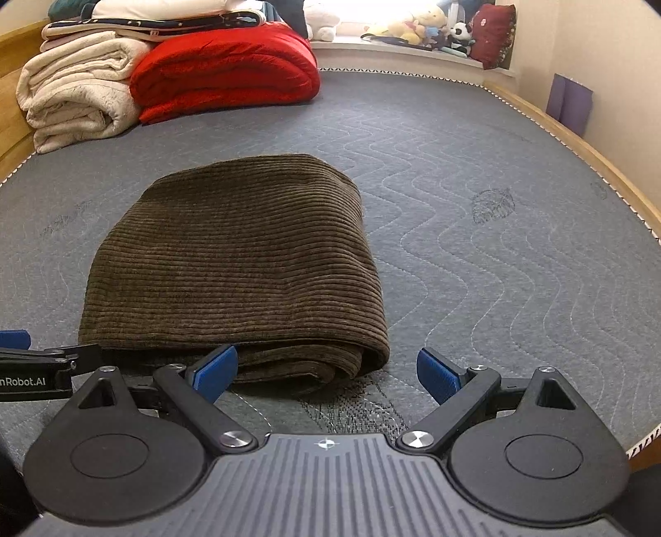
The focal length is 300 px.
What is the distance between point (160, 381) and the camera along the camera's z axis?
8.3 cm

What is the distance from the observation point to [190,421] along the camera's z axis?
0.066 meters

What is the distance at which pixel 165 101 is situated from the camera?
0.686m

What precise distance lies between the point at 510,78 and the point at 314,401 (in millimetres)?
1760

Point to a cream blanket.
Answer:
[79, 91]

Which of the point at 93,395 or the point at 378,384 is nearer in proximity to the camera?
the point at 93,395

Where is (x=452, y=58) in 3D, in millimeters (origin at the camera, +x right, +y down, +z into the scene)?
(617, -1067, 1088)

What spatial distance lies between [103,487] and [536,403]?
10.5 cm

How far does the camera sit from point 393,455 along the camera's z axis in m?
0.054

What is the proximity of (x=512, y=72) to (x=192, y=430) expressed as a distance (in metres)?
1.829

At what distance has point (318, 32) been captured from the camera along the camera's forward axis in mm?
1035

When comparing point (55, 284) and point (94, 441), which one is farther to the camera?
point (55, 284)

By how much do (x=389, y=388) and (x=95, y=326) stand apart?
0.274 m

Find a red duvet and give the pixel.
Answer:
(227,70)

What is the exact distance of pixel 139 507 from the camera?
0.117 ft

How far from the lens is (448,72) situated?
1.140 m

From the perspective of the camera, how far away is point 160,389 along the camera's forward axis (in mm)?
80

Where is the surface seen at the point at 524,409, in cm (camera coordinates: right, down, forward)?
(5.4, 3.3, 6.5)

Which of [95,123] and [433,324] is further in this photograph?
[95,123]
